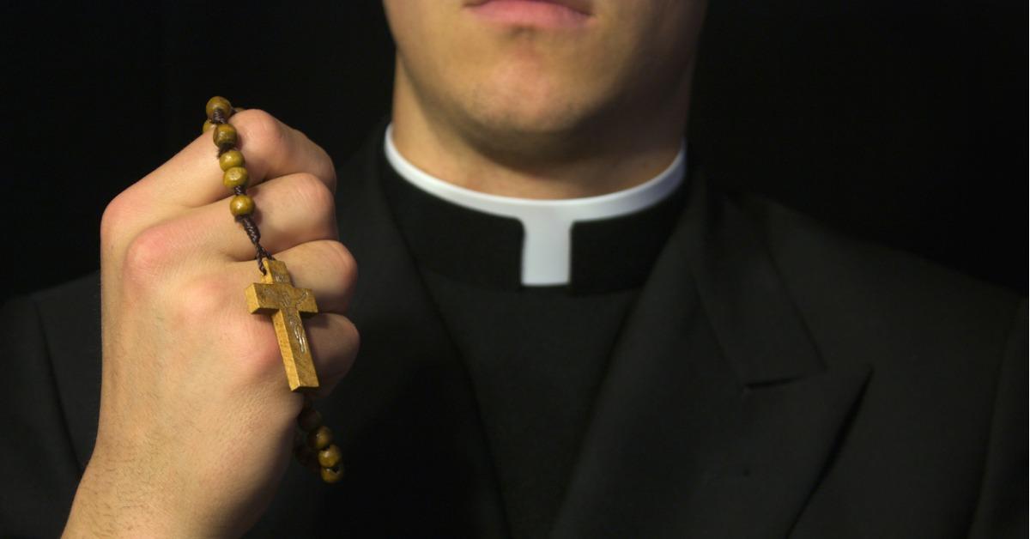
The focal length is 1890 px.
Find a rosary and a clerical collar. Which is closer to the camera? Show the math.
Rosary: at (275, 301), depth ≈ 62.4 cm
Clerical collar: at (534, 229), depth ≈ 79.8 cm
Depths: 62.4 < 79.8
Closer: rosary
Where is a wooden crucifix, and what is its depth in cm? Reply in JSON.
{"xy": [287, 321], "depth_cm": 62.3}
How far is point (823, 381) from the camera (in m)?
0.782
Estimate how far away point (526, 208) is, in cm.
79.6
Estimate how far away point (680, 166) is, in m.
0.833
